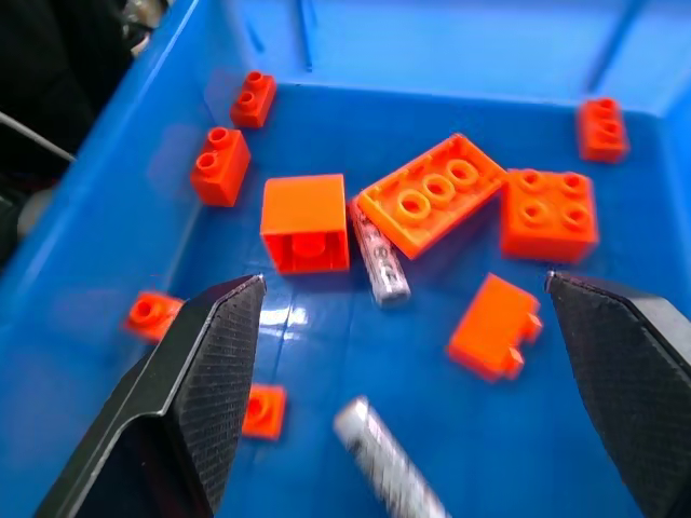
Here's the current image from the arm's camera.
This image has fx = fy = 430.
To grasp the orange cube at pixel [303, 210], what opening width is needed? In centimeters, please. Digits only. 3.3
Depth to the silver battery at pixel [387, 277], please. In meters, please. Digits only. 0.170
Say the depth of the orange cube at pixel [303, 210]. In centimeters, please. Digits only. 16.8
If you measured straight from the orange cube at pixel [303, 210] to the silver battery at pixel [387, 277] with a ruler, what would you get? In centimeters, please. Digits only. 4.2
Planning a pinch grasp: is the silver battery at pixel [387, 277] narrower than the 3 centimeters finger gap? Yes
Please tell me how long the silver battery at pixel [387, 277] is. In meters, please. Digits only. 0.040
